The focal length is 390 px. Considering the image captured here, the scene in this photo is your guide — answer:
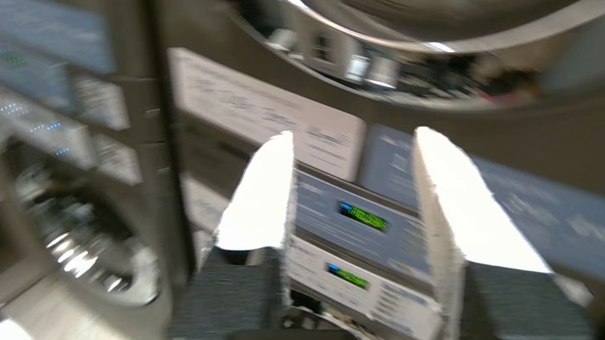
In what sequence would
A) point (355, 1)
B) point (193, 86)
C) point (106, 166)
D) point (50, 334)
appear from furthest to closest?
point (50, 334), point (106, 166), point (193, 86), point (355, 1)

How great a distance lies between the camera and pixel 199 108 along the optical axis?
0.574 m

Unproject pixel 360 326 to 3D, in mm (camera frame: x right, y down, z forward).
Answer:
(95, 256, 652)

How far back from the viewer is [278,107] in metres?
0.483

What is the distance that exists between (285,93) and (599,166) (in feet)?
1.058

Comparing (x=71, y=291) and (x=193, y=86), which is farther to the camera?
(x=71, y=291)

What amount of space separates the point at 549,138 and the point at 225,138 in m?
0.409

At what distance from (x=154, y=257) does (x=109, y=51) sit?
55.6cm

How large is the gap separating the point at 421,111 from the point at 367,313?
1.204ft

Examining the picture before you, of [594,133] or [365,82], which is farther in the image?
[365,82]

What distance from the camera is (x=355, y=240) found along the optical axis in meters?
0.540

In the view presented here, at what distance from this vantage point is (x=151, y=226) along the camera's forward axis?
3.017ft

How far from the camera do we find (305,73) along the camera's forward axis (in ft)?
1.429

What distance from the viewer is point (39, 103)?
0.846m

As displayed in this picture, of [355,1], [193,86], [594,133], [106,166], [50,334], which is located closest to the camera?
[594,133]

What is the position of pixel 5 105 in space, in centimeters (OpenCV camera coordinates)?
(-69.8, -15.2, 95.1)

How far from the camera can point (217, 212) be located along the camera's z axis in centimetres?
70.7

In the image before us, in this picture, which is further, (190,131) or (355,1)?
(190,131)

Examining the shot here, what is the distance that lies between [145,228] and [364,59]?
0.745 m

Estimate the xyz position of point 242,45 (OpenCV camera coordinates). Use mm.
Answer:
(-71, -148, 465)

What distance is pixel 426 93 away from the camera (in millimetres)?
379

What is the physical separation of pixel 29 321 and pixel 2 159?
0.728 meters

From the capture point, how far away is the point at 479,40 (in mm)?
338
